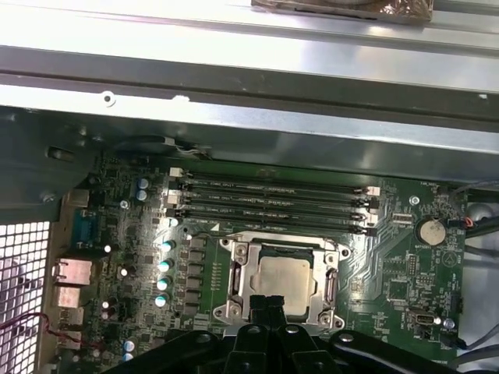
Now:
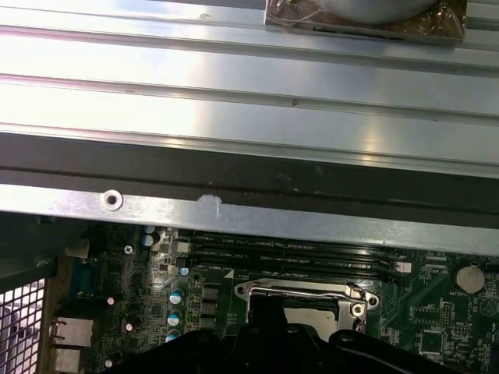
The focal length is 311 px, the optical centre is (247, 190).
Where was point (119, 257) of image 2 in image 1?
[116, 212]
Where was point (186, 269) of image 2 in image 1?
[176, 221]
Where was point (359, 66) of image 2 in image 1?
[337, 43]
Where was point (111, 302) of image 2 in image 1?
[108, 250]
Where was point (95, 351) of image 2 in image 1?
[93, 294]
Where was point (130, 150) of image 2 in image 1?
[121, 62]
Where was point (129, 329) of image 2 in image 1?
[124, 274]
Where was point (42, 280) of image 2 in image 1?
[47, 223]
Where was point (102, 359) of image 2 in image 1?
[100, 303]
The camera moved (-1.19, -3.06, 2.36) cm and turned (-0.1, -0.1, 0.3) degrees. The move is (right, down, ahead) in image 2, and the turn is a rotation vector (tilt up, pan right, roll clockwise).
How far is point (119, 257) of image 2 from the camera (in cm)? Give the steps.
Same point in image 1: (116, 212)
Lens distortion: small
Without the rotation = (116, 212) rotated by (0.1, 0.1, -0.3) degrees = (117, 212)
Shift in y = 212 - 257 = -45 px
Pixels from centre = 212 - 190 = 22 px
Depth = (focal length * move down - pixels from centre * move ahead) / shift = (311 * (-3.06) - 22 * 2.36) / (-45) = (-951.66 - 51.92) / (-45) = -1003.58 / (-45) = 22.3 cm
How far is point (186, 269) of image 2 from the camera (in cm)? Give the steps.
Same point in image 1: (176, 221)
Lens distortion: small
Without the rotation = (176, 221) rotated by (0.1, 0.1, -0.3) degrees = (177, 221)
Shift in y = 221 - 269 = -48 px
Pixels from centre = 221 - 190 = 31 px
Depth = (focal length * move down - pixels from centre * move ahead) / shift = (311 * (-3.06) - 31 * 2.36) / (-48) = (-951.66 - 73.16) / (-48) = -1024.82 / (-48) = 21.4 cm
